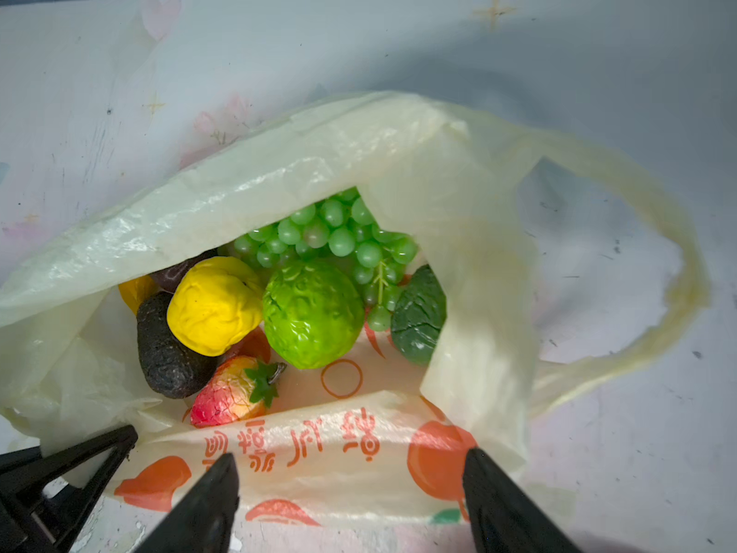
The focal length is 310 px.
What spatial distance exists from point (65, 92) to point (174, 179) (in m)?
0.38

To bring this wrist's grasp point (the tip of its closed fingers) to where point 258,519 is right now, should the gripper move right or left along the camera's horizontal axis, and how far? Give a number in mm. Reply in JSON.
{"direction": "left", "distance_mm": 63}

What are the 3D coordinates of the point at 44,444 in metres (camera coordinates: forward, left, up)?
(0.193, 0.225, -0.108)

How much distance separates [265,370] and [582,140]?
286mm

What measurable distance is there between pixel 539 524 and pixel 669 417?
0.22 meters

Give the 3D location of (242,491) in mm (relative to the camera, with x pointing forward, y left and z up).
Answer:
(191, 82, -130)

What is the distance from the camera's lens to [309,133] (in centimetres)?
12.9

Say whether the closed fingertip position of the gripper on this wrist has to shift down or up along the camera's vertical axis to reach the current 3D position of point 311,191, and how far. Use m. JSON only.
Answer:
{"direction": "up", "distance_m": 0.088}

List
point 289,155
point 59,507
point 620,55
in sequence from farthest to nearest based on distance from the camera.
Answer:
point 620,55
point 59,507
point 289,155

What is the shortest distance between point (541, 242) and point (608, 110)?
0.324 feet

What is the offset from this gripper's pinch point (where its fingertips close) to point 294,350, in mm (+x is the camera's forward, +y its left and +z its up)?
(109, 43, 7)

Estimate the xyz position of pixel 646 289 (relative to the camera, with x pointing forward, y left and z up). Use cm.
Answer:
(22.5, -18.5, -0.9)

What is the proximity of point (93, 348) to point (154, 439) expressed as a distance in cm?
8.5

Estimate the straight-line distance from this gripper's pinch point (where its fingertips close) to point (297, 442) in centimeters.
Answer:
13.5

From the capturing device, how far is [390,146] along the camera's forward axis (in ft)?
0.41

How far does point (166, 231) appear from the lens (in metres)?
0.15

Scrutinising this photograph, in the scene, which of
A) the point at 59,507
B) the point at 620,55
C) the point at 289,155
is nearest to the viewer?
the point at 289,155

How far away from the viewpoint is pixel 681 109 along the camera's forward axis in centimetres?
23.3

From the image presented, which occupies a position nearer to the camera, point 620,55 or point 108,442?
point 108,442

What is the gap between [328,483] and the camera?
183 millimetres

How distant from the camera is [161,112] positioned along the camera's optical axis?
317mm

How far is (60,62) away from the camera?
13.96 inches

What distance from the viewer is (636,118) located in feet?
0.78

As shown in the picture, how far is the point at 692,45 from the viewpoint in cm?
23.7

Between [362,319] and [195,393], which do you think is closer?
[362,319]

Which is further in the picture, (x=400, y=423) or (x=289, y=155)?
(x=400, y=423)

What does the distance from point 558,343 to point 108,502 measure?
1.406 ft
